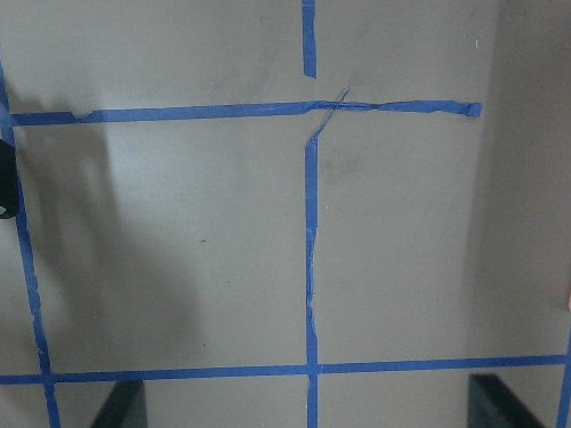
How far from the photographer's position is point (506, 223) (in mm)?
453

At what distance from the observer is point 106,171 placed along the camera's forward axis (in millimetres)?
422

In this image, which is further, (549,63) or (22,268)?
(22,268)

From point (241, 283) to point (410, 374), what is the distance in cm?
17.9

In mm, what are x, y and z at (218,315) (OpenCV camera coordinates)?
(-59, 89, 467)

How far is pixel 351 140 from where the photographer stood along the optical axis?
425 millimetres

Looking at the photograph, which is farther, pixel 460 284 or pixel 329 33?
pixel 460 284

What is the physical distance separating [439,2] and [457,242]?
194 mm

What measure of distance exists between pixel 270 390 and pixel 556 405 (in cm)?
26.9

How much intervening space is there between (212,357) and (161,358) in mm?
46

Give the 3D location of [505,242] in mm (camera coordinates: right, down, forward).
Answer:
(186, 24, 458)

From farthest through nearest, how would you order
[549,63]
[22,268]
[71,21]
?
[22,268] → [549,63] → [71,21]

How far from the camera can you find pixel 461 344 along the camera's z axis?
1.598ft

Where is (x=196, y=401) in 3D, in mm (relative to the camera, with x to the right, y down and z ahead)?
(-82, 173, 493)

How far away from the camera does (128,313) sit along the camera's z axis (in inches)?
18.19

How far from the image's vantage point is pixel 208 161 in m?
0.424

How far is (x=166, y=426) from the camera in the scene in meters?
0.500

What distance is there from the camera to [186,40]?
39.4cm

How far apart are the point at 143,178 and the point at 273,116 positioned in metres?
0.117

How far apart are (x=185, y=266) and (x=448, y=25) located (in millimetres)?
284

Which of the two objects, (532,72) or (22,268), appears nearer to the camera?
(532,72)

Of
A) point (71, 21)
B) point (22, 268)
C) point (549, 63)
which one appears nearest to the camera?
point (71, 21)

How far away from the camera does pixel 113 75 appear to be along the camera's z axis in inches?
15.73
